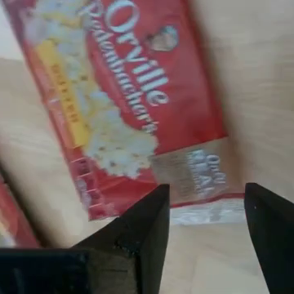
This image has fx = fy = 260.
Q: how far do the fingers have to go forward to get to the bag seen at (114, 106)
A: 4.1 cm
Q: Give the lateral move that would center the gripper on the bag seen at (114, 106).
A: left: 4.5 cm
